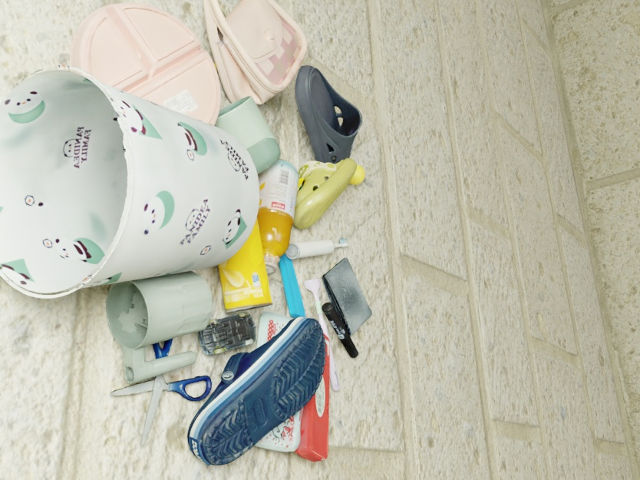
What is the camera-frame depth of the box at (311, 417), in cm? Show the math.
Edges: (285, 316), (284, 452)
True size across the view ≈ 20.5 cm
Apparent size = √((285 − 284)² + (452 − 316)²) = 136 px
Focal length ≈ 700 px
Depth = focal length × true size / apparent size = 700 × 20.5 / 136 = 105.5 cm
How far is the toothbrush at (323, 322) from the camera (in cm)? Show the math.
Edges: (311, 279), (339, 390)
True size across the view ≈ 19.0 cm
Apparent size = √((339 − 311)² + (390 − 279)²) = 114 px
Depth = focal length × true size / apparent size = 700 × 19.0 / 114 = 116.7 cm
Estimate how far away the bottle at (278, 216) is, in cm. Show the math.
Edges: (281, 159), (273, 273)
True size across the view ≈ 17.8 cm
Apparent size = √((281 − 273)² + (273 − 159)²) = 114 px
Depth = focal length × true size / apparent size = 700 × 17.8 / 114 = 109.3 cm
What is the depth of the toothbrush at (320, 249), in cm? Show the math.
Edges: (285, 253), (347, 243)
True size across the view ≈ 11.0 cm
Apparent size = √((347 − 285)² + (253 − 243)²) = 63 px
Depth = focal length × true size / apparent size = 700 × 11.0 / 63 = 122.2 cm
